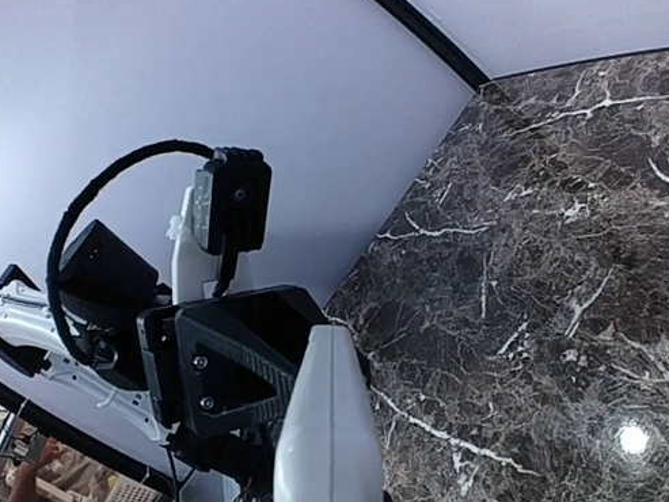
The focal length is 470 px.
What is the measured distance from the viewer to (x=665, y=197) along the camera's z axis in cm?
32.9

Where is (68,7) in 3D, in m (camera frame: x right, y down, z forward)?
(-0.447, -0.421, 0.629)

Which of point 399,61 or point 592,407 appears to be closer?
point 592,407

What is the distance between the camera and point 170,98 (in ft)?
2.327

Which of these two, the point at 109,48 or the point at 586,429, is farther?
the point at 109,48

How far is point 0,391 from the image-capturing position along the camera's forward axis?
0.689 meters

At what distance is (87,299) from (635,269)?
405mm

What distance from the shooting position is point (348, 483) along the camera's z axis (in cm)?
7.0

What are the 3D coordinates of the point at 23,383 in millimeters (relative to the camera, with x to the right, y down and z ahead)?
(-586, 242, 716)

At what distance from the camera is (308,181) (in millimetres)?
795

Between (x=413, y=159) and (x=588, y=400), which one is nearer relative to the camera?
(x=588, y=400)

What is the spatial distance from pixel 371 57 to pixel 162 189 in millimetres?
433

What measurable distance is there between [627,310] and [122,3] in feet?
2.695

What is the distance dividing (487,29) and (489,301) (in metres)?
0.493

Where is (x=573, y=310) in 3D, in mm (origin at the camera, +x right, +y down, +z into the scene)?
(203, 48, 358)

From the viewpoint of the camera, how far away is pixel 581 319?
1.129 feet

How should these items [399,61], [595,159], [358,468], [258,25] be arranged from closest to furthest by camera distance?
[358,468], [595,159], [258,25], [399,61]

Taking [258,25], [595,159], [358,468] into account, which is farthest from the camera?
[258,25]

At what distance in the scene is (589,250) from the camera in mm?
377

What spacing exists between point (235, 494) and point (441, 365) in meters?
0.401

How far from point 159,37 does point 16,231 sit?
0.409 m

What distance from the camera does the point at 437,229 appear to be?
2.072ft

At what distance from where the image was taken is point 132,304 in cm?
28.0
